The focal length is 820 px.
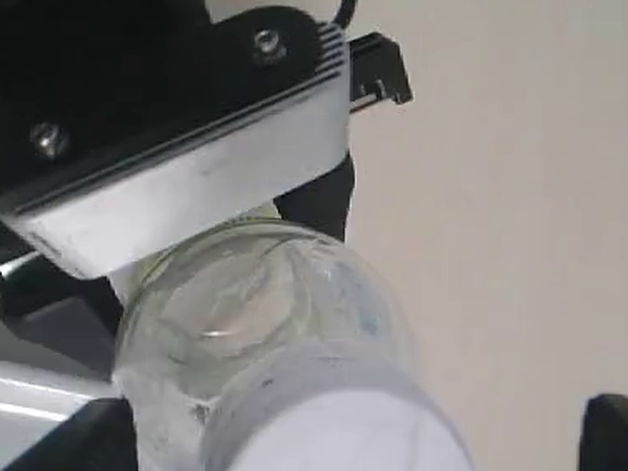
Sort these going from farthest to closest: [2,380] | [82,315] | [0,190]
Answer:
1. [2,380]
2. [82,315]
3. [0,190]

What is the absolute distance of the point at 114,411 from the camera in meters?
0.112

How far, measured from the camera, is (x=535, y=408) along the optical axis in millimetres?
416

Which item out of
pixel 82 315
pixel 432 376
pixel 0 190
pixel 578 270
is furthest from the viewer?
pixel 578 270

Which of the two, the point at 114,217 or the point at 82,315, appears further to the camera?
the point at 82,315

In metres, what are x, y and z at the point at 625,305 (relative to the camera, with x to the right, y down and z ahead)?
(0.173, 0.039, 0.449)

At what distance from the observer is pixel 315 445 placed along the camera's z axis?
116 mm

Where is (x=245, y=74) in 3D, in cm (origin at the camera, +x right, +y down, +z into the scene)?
(-1.4, -3.3, 16.6)

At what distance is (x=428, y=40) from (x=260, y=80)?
9.93 inches

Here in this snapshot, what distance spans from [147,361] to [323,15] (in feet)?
0.789

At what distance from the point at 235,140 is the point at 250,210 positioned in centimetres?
2.6

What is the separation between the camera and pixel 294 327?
0.519ft

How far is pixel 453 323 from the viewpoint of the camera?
397 millimetres

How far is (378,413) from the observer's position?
115 mm

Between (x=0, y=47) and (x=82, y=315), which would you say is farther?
(x=82, y=315)

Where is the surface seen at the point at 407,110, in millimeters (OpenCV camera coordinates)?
(45, -60, 393)

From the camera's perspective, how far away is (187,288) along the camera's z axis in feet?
0.575

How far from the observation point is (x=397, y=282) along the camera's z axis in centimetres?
38.5

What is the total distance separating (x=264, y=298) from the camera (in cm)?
16.4

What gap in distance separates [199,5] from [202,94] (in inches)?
1.97

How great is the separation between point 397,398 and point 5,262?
160 mm

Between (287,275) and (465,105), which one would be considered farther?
(465,105)
